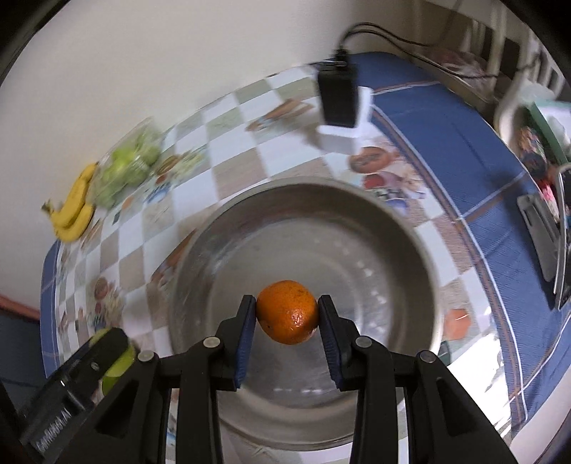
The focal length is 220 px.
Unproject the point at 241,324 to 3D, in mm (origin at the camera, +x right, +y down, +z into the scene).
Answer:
(-18, 34, 87)

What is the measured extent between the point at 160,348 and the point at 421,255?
279mm

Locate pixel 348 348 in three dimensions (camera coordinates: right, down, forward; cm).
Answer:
(2.4, 3.8, 7.3)

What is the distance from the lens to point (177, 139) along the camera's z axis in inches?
12.99

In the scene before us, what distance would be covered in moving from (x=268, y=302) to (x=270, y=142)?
222 millimetres

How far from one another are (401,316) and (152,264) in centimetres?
28.4

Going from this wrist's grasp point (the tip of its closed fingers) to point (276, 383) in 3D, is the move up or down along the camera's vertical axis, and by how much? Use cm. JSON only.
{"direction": "down", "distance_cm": 8.5}

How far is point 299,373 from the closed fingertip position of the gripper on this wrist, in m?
0.082

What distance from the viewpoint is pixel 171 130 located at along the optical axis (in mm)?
351

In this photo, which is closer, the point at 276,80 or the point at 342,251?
the point at 342,251

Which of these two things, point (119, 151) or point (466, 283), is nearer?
point (466, 283)

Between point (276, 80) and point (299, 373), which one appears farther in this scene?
point (276, 80)

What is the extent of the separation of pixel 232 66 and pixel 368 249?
1.270ft

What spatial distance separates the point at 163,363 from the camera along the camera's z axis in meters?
0.065

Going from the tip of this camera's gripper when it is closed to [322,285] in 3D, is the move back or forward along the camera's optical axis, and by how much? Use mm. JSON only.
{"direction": "forward", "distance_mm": 57}

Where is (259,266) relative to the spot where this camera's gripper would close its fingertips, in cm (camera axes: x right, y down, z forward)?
(-2.5, -1.7, 7.7)

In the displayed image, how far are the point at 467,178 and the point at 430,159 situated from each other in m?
0.052

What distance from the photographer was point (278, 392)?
0.162m

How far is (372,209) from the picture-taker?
0.554ft

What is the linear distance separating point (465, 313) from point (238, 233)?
23.2 cm

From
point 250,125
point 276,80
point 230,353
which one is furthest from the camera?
point 276,80

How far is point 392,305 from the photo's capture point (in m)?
0.162

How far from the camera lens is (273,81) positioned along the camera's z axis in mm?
308

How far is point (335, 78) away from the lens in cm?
14.9

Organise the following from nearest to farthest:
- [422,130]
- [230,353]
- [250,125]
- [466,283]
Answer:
[230,353] → [466,283] → [422,130] → [250,125]

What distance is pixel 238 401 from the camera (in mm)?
158

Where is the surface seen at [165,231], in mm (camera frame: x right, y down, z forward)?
(-155, -19, 256)
